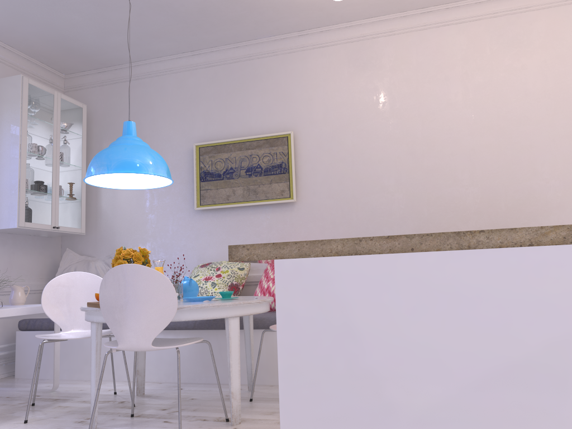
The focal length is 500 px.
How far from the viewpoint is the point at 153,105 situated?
490cm

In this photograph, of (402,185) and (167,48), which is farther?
(167,48)

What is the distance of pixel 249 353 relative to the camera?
332 centimetres

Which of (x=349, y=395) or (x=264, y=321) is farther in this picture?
(x=264, y=321)

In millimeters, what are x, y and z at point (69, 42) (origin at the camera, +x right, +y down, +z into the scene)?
(-1960, -1556, 4486)

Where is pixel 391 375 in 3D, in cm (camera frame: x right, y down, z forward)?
(25, 39, 120)

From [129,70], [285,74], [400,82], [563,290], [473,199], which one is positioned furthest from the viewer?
[129,70]

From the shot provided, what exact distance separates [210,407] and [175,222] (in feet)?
7.00

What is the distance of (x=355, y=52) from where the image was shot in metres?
4.35

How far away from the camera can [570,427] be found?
3.53ft

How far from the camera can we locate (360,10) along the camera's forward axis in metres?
4.13

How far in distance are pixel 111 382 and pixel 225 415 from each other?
1.58 meters

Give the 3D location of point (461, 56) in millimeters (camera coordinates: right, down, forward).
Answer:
(1442, -1304, 4080)

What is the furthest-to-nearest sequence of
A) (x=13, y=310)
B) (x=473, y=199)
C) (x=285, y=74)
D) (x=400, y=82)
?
(x=285, y=74) > (x=400, y=82) > (x=473, y=199) > (x=13, y=310)

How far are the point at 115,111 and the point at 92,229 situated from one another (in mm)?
1208

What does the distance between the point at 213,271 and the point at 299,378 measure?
2968mm

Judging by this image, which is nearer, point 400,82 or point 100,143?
point 400,82

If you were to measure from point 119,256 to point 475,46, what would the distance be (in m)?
3.22

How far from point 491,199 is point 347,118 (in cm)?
136

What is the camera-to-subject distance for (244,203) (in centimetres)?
444

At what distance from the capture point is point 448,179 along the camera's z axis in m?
4.00

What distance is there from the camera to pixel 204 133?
4.70 metres

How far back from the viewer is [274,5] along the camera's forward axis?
401 cm
